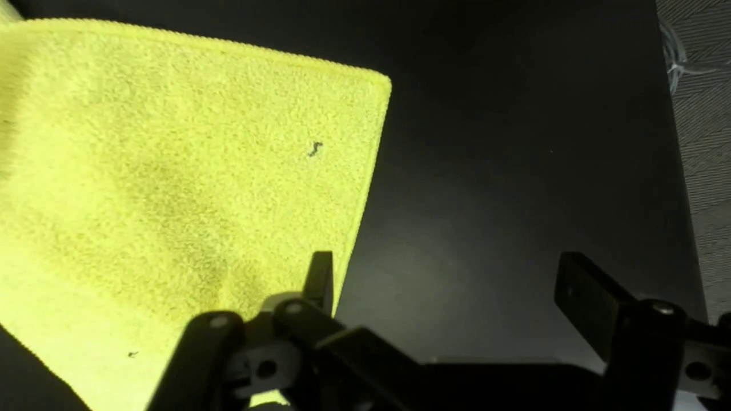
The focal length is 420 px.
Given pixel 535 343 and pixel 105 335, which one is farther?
pixel 535 343

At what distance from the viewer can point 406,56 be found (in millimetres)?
206

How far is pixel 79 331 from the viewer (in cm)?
24.5

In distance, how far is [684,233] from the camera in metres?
0.250

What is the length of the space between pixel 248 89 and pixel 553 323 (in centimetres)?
23.7

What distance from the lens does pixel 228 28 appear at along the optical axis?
200 mm

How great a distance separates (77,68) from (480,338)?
275mm

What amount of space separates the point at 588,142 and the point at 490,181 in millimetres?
55

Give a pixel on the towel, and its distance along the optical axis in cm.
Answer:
[188,171], 22.2 cm

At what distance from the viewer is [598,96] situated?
0.216 m

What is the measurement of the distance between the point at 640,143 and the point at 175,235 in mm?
258

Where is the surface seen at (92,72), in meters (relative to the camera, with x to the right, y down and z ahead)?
(-0.132, -0.065, 0.202)

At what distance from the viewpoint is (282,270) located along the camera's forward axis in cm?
24.6

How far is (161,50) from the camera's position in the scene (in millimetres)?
200

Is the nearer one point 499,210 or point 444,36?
point 444,36

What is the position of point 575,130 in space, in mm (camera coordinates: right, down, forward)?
(111, -41, 223)

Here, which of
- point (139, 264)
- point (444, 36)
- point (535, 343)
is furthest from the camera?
point (535, 343)

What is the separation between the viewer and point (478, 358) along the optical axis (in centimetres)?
27.5
